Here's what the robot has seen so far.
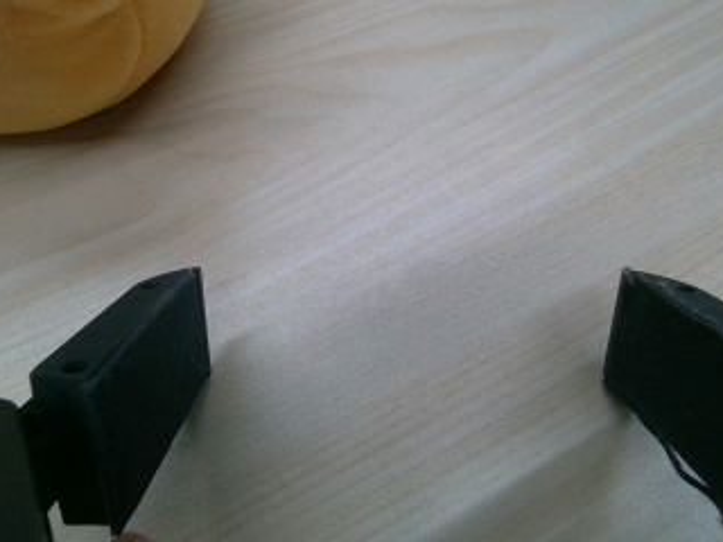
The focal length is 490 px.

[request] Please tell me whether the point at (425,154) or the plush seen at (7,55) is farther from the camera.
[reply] point at (425,154)
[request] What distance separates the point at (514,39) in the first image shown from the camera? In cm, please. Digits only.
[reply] 15.0
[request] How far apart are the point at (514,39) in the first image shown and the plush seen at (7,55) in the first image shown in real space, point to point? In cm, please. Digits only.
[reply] 13.2
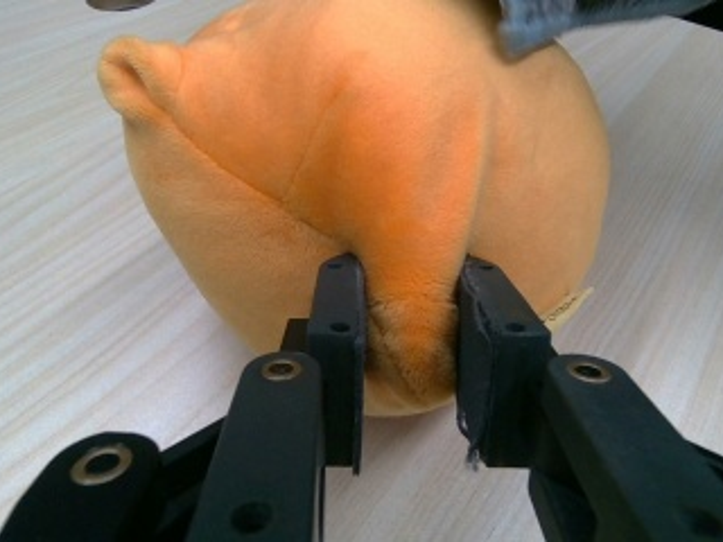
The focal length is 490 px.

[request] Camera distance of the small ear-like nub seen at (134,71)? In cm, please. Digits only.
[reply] 10.2
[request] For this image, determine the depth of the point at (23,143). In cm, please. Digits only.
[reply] 24.2
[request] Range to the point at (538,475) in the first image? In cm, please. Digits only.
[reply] 9.6
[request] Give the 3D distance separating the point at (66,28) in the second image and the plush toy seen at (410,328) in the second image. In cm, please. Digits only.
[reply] 34.7
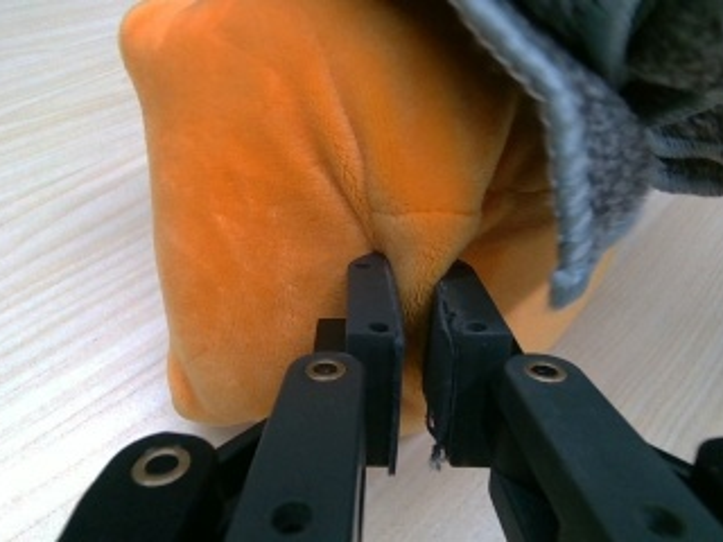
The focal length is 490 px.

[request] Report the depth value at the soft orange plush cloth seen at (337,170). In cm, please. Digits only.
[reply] 11.6
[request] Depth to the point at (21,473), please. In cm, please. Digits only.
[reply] 13.6
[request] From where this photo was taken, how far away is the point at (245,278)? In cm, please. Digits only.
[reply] 12.1
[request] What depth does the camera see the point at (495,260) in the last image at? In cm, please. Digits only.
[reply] 13.3
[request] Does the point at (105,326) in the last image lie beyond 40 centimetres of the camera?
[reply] No.
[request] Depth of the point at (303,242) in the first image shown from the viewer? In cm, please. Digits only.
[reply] 11.9
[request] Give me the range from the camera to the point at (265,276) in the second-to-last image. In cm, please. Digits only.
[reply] 10.8
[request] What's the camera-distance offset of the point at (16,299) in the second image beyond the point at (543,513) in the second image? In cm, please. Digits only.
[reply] 11.0
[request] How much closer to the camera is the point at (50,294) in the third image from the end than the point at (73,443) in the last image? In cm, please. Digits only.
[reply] 2.8
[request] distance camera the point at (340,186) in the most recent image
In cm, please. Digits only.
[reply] 10.7
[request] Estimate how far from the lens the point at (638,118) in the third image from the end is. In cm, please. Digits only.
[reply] 13.6
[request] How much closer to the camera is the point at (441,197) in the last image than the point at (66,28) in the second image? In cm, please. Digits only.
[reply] 22.0
